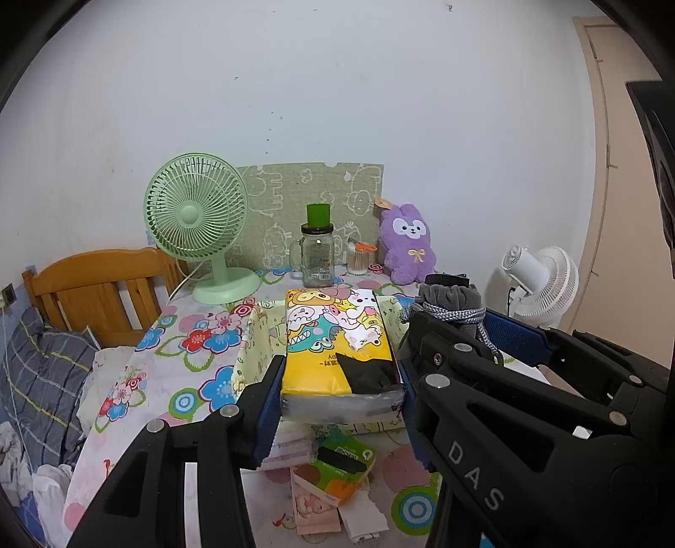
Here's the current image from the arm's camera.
**Question:** Suppose the green desk fan leans over sideways onto the yellow cartoon-printed tissue pack. Which side of the green desk fan should be propped, left or right, camera's view?
**Answer:** right

**Question:** In a pixel editor, which arrow, right or left, would you hold to drag a marker placed on the yellow cartoon-printed tissue pack over to the green desk fan?
**Answer:** left

